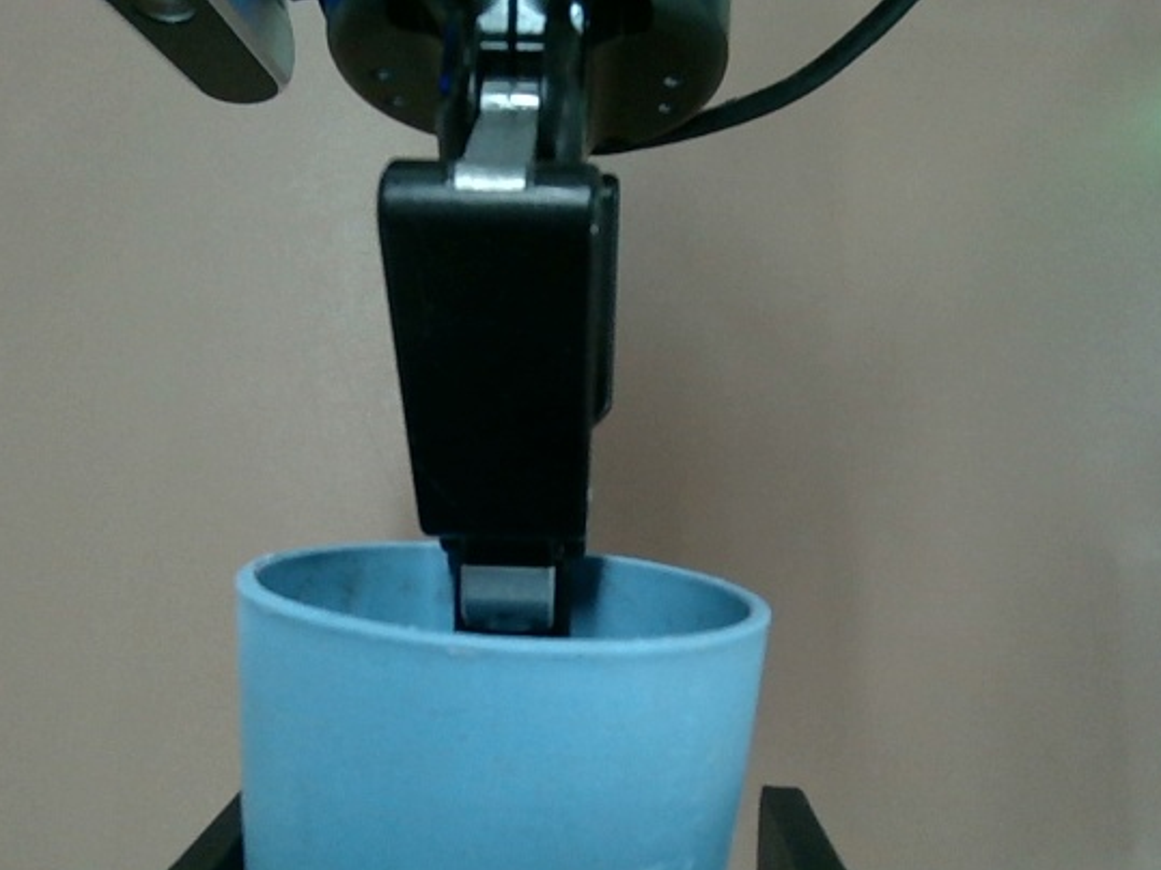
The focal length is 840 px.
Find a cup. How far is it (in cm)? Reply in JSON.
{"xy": [490, 821], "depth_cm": 10.9}
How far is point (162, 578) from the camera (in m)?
0.428
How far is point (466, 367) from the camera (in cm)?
14.6
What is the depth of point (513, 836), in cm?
11.0
